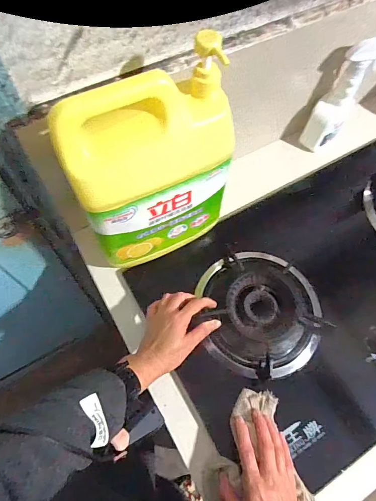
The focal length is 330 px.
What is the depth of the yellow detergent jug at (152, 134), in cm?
48.8
